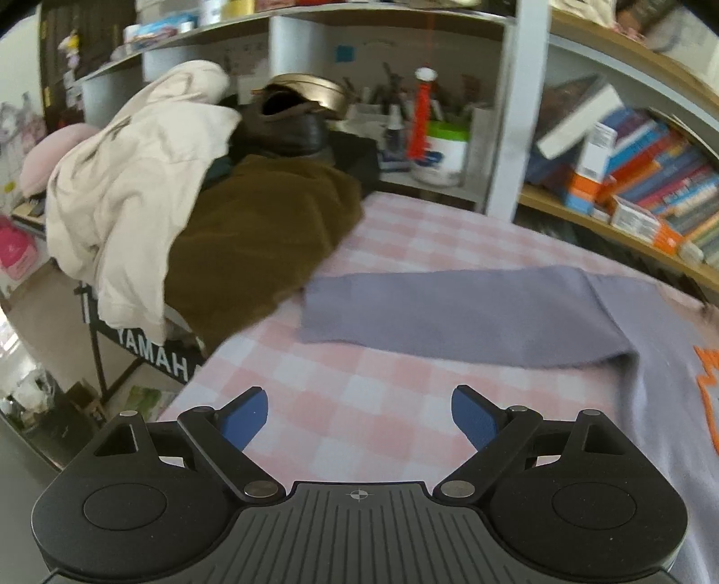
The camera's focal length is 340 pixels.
The checked cloth near (360, 404) appears at a camera distance of 21.3 cm.
Of pixel (238, 141) and the lavender sleeve near (449, 315), the camera is farther from pixel (238, 141).
Measured from the camera, the farther of pixel (506, 540) and pixel (464, 318) is pixel (464, 318).
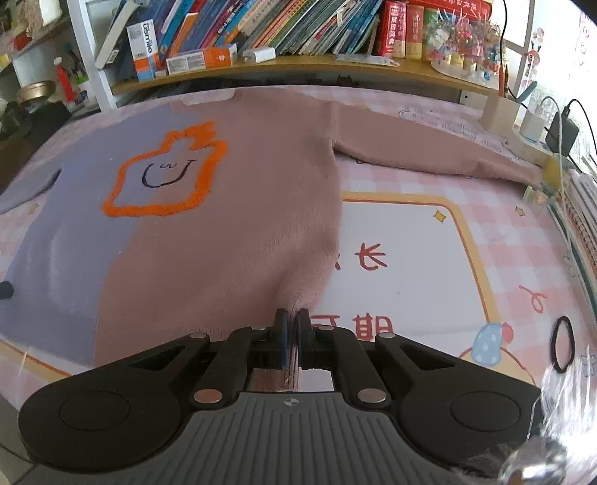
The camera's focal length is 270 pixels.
The wooden shelf near (299, 62) appears at a camera distance of 45.3 cm.
Of pixel (226, 214) and pixel (267, 164), the camera is farther from pixel (267, 164).
Measured from the camera, the farther of pixel (242, 227) and pixel (413, 102) is pixel (413, 102).
